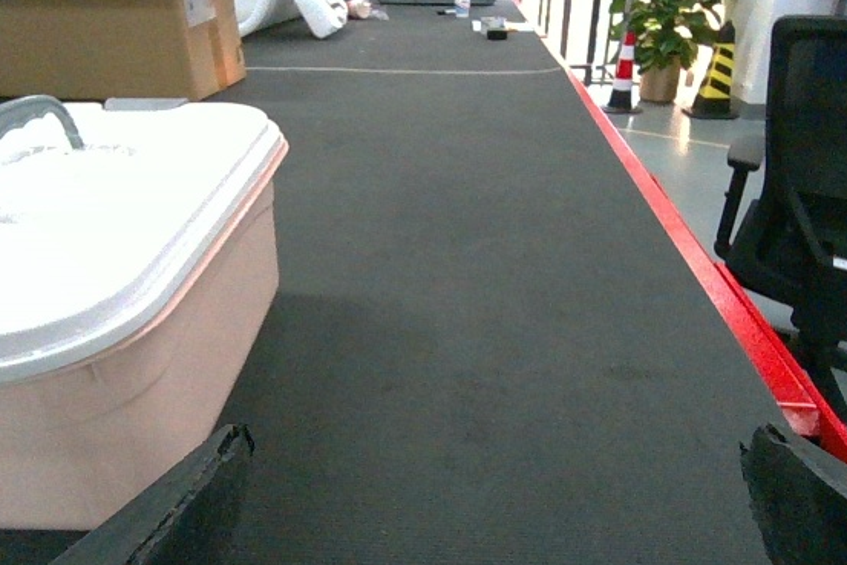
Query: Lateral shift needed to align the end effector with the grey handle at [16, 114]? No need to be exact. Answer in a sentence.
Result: The left-right offset of the grey handle at [16, 114] with respect to the end effector is 26 cm to the left.
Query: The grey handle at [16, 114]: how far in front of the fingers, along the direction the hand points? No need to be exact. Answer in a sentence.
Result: Along the gripper's pointing direction, the grey handle at [16, 114] lies ahead of the fingertips by 28 cm.
